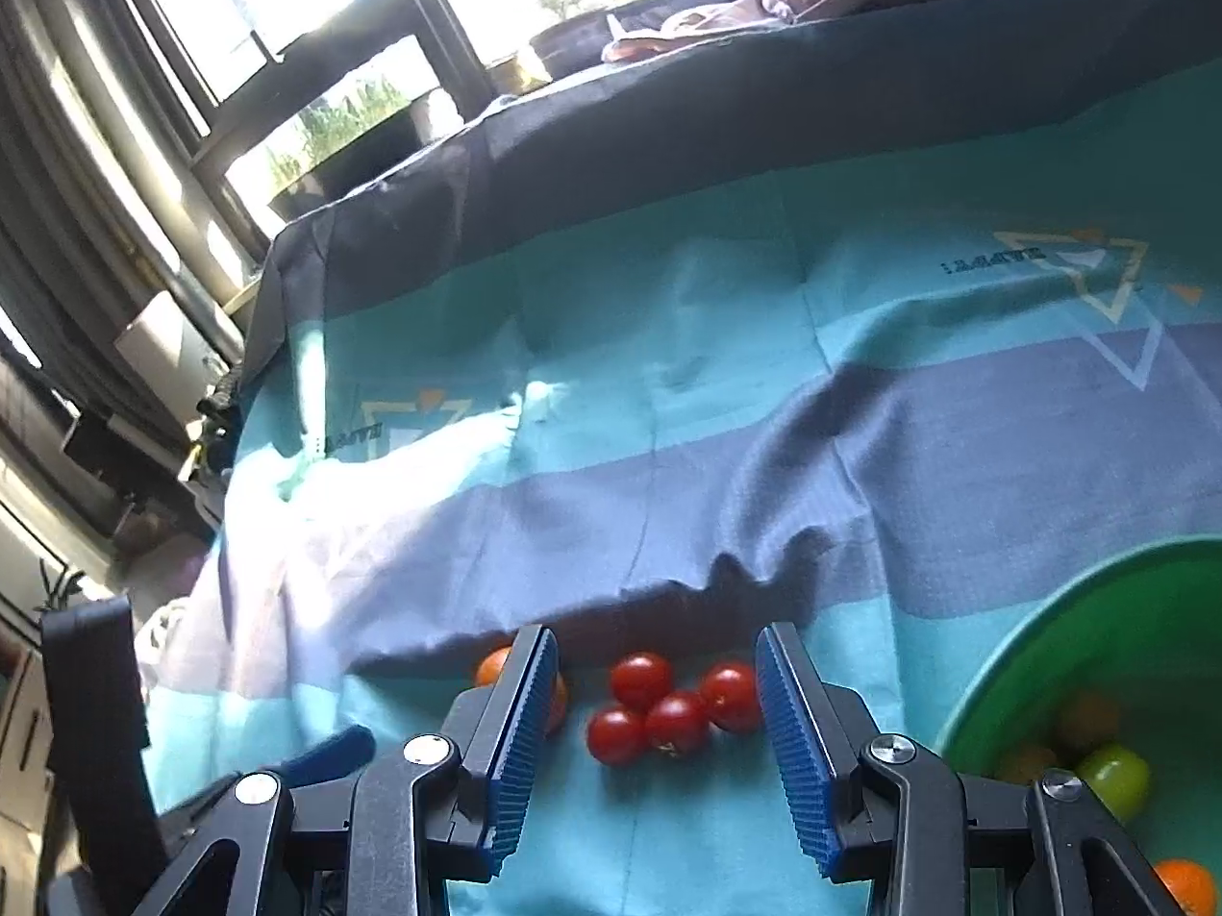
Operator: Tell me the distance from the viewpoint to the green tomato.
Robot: 13 centimetres
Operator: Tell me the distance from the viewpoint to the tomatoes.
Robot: 24 centimetres
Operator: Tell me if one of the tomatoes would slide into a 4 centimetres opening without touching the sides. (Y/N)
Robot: Y
